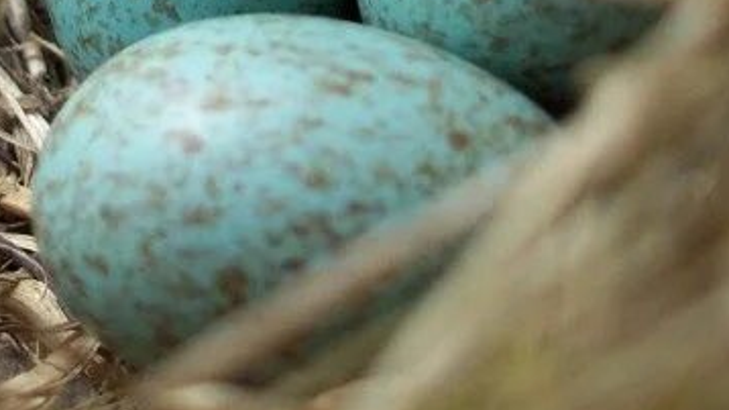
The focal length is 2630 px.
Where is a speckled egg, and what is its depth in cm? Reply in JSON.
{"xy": [249, 162], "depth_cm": 15.4}
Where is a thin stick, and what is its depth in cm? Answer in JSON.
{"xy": [330, 286], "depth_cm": 13.1}
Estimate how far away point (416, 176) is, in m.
0.15
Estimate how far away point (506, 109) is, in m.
0.16
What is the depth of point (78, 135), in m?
0.16
